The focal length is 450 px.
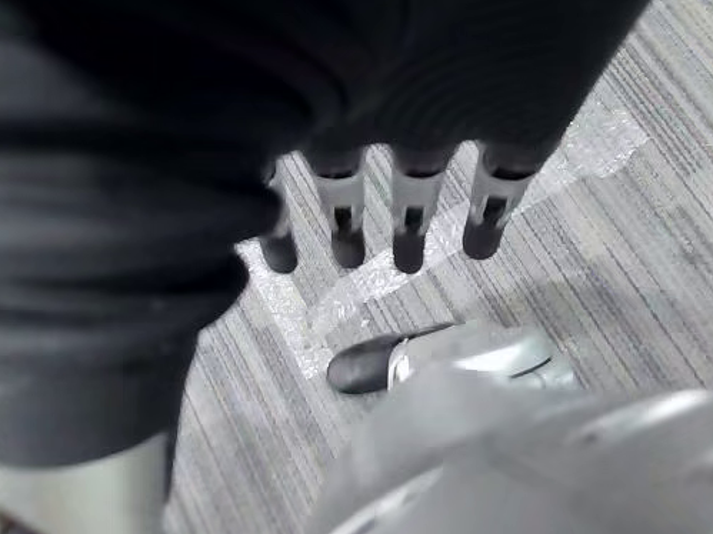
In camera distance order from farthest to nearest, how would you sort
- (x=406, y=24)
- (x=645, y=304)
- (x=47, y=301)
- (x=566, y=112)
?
1. (x=645, y=304)
2. (x=566, y=112)
3. (x=406, y=24)
4. (x=47, y=301)

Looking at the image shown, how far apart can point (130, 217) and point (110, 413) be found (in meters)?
0.034

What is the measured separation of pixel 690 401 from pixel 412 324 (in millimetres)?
439

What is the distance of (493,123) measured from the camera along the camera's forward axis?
0.363 ft

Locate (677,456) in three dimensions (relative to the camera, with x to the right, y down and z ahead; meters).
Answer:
(0.094, 0.055, 0.128)

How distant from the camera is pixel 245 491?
1.895ft

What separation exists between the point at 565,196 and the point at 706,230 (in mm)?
172

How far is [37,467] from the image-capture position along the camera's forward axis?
0.226 feet

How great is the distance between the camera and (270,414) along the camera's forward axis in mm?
596

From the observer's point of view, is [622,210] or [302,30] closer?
[302,30]

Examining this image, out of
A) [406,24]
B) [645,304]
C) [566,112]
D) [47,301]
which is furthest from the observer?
[645,304]

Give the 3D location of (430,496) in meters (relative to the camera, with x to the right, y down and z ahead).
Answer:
(0.026, 0.081, 0.154)

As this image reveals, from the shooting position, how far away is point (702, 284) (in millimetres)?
557

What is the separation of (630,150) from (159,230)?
0.679 metres

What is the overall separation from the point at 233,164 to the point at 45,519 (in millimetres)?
71

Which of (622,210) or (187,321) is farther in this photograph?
(622,210)

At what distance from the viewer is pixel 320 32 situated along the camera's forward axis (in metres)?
0.065

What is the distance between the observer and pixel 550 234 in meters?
0.597

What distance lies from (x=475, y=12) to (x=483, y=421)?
0.155 m

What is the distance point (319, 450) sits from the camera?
57.7 cm

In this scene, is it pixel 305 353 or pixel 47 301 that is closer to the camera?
pixel 47 301

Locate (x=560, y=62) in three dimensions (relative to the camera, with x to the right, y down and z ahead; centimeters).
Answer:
(4.0, -4.0, 9.4)

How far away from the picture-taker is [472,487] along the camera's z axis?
149mm
